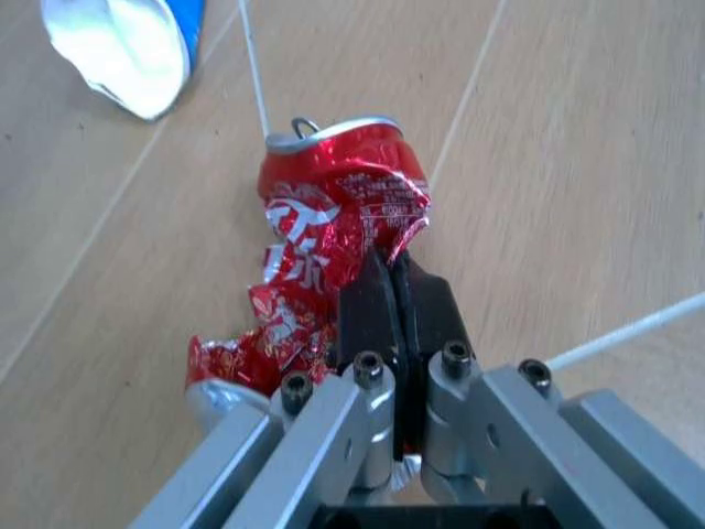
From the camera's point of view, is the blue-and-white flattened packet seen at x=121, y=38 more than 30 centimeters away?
no

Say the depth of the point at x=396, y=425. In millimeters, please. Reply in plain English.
The point at x=396, y=425 sits 98 millimeters from the camera.

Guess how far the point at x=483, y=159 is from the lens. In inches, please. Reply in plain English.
Relative to the camera, the point at x=483, y=159 sits at a depth of 6.8 inches.

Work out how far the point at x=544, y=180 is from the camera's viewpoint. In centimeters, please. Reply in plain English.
Looking through the camera, the point at x=544, y=180 is about 16.5 centimeters away.

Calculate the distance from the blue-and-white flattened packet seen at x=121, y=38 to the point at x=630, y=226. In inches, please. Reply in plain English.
The distance from the blue-and-white flattened packet seen at x=121, y=38 to the point at x=630, y=226 is 9.8 inches.

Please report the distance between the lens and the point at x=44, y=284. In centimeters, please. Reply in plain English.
Looking through the camera, the point at x=44, y=284 is about 17.7 centimeters away.

